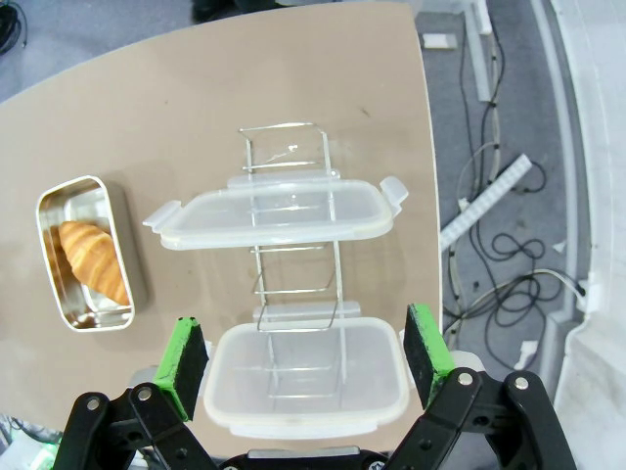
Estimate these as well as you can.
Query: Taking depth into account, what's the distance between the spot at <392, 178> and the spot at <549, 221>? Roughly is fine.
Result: 1258 millimetres
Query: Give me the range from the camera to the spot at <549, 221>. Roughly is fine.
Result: 1258 millimetres
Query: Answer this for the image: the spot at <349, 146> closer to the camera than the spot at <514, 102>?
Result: yes
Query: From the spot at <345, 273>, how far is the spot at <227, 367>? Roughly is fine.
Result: 169 millimetres
